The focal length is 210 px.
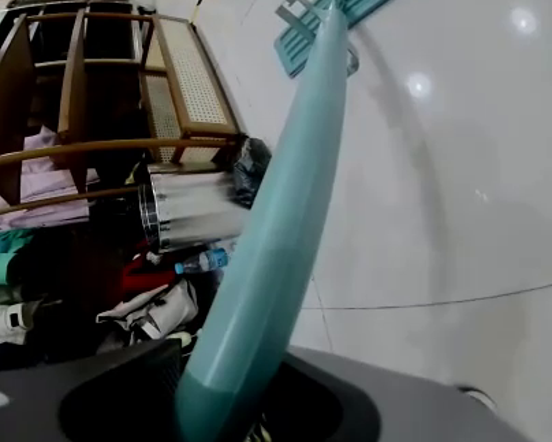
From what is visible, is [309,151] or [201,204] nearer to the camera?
[309,151]

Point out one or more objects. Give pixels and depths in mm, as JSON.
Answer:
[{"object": "wooden rack", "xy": [92, 75], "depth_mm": 566}]

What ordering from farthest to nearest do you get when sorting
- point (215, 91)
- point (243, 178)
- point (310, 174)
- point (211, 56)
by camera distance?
point (211, 56), point (215, 91), point (243, 178), point (310, 174)

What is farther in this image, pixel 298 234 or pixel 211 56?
pixel 211 56

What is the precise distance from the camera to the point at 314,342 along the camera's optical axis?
46.0 cm

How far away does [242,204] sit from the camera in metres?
0.532

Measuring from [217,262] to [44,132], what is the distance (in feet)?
2.592

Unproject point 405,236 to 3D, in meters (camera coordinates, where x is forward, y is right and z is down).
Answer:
(0.317, 0.204, 0.020)

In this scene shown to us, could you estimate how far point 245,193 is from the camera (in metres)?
0.455

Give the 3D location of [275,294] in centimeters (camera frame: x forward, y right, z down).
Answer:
(6.9, 0.0, 2.5)

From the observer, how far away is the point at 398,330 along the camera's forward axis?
0.324 m

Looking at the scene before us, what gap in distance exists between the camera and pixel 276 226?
78mm

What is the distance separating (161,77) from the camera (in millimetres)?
751

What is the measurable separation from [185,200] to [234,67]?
1.405ft

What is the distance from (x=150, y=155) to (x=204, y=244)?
0.465 metres

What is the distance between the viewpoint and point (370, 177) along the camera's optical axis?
0.348 m

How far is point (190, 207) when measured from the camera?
1.438 feet

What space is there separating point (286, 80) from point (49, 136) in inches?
31.13
